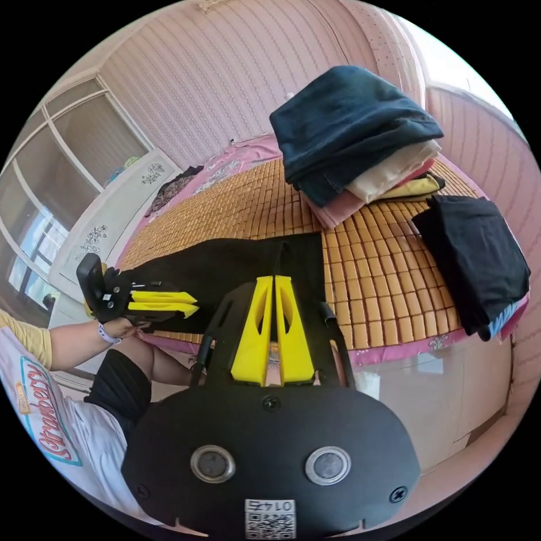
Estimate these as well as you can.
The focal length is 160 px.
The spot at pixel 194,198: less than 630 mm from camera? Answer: Nope.
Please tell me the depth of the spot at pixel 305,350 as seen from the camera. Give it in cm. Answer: Approx. 6.6 cm.
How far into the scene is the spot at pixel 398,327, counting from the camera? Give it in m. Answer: Approx. 0.229 m.
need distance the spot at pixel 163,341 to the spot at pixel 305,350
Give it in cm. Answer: Approx. 58.8 cm.
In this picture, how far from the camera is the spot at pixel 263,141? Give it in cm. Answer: Approx. 124.9 cm.
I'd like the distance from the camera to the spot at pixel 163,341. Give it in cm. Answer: Approx. 45.5 cm.
